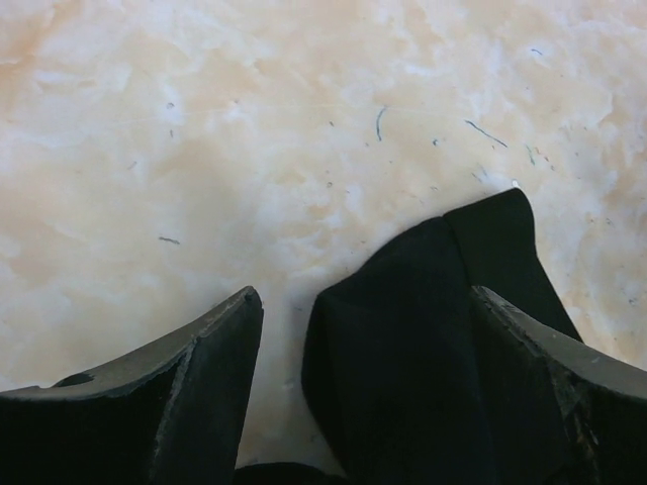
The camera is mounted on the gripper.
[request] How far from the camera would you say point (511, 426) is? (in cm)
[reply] about 10 centimeters
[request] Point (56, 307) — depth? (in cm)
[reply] about 16 centimeters
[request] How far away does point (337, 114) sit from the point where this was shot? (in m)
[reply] about 0.20 meters
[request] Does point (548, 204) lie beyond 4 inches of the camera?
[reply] yes
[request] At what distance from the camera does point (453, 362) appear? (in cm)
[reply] about 17 centimeters
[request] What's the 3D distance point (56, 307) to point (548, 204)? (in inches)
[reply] about 8 inches
